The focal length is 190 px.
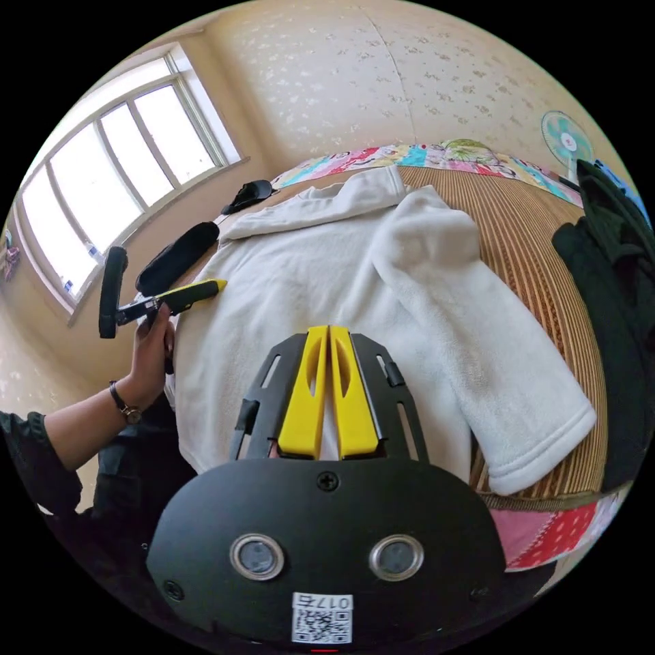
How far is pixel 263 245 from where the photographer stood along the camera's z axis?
14.33 inches

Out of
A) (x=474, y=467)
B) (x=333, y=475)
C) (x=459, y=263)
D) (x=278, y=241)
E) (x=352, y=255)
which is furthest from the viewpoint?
(x=278, y=241)

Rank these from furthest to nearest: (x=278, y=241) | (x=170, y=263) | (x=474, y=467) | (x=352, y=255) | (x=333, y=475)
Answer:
(x=170, y=263)
(x=278, y=241)
(x=352, y=255)
(x=474, y=467)
(x=333, y=475)

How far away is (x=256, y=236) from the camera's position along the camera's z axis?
1.332 feet

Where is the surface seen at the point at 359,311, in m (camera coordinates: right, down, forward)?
(0.032, -0.024, 0.197)

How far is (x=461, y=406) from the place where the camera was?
0.364 feet

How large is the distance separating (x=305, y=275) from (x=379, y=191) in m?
0.238

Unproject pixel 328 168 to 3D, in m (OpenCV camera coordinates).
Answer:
(0.000, -0.982, 0.880)

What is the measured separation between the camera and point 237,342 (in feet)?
0.711

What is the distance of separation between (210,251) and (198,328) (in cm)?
47.2

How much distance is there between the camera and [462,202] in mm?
307

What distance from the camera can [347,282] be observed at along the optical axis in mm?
227

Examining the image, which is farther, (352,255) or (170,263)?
(170,263)

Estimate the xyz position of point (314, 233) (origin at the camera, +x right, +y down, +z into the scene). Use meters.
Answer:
(-0.024, -0.180, 0.315)

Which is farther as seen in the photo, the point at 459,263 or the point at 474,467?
the point at 459,263

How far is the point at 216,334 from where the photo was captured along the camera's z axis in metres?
0.236

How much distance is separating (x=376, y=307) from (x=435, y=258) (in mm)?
93

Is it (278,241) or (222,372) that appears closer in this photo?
(222,372)

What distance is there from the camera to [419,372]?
14.2 centimetres

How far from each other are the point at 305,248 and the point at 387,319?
0.195 metres

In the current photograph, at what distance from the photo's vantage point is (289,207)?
426 mm

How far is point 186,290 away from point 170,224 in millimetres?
1495

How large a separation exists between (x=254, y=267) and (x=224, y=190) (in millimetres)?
1696
